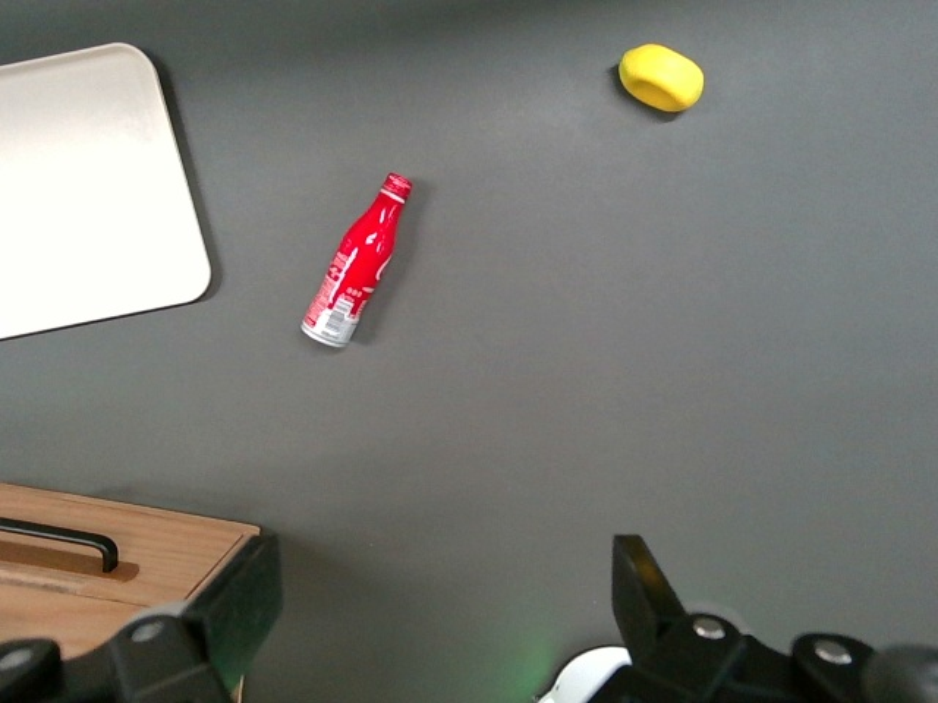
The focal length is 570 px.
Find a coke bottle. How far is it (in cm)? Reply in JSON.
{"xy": [353, 265], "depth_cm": 57.9}
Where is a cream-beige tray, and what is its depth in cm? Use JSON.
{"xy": [79, 192], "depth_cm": 60.4}
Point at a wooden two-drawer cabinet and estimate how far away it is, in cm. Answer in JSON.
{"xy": [90, 564], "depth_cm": 54.0}
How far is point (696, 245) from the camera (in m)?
0.62
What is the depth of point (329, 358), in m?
0.64
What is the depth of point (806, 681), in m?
0.09
